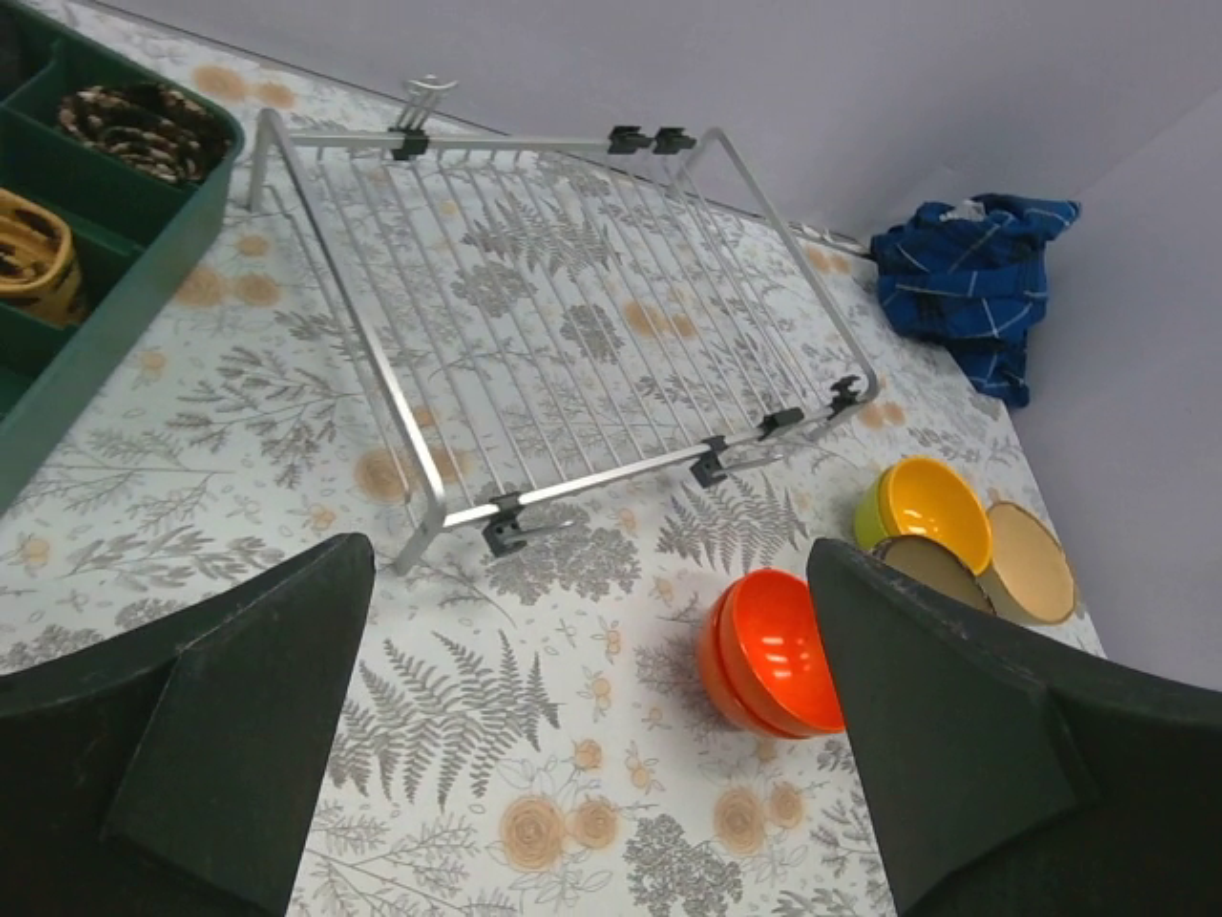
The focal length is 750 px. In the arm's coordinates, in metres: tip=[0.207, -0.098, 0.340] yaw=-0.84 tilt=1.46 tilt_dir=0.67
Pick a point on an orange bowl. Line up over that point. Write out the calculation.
Orange bowl: at (770, 640)
Where the gripper would land: (309, 788)
Gap right in the picture: about 0.281 m
Gap up in the picture: about 0.112 m
Picture right, in the arm's axes = (cos(yaw), sin(yaw)) = (cos(-0.84), sin(-0.84)) = (0.667, -0.745)
Picture up, in the arm's axes = (-sin(yaw), cos(yaw)) = (0.745, 0.667)
Move = gap right * picture right + gap up * picture up = 0.281 * (0.667, -0.745) + 0.112 * (0.745, 0.667) = (0.271, -0.135) m
Target = tip + move = (0.207, -0.098) + (0.271, -0.135) = (0.478, -0.233) m
Distance to move = sqrt(0.271^2 + (-0.135)^2) = 0.303 m
Lined up to begin with (within 0.02 m)? 0.303 >= 0.02, so no
